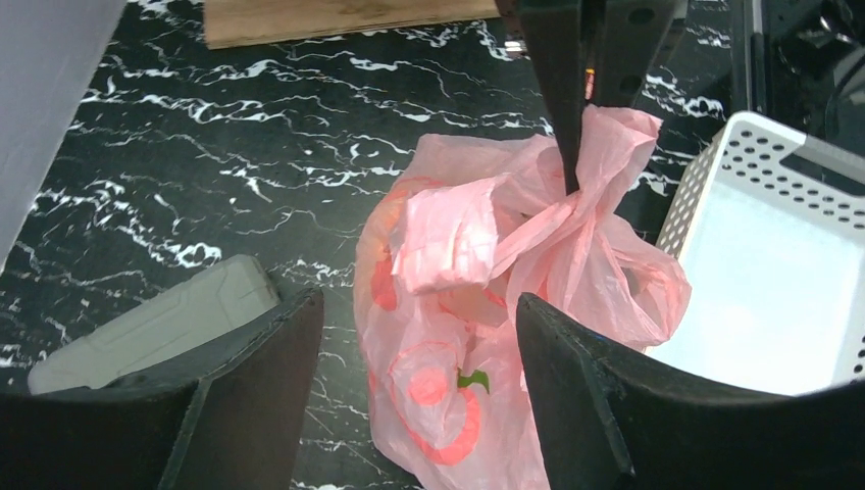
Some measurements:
1. Must the end effector translate rightward to align with the grey case near (x=220, y=300)? Format: JSON
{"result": false}
2. Compute the distance along the gripper's forward axis from the finger tips to the bag near (x=475, y=237). Answer in centimetres. Format: JSON
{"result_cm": 1.9}
3. Please estimate how far the grey case near (x=220, y=300) lies ahead of the gripper tips along its pointing axis. Answer in centimetres. Format: JSON
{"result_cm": 11.9}
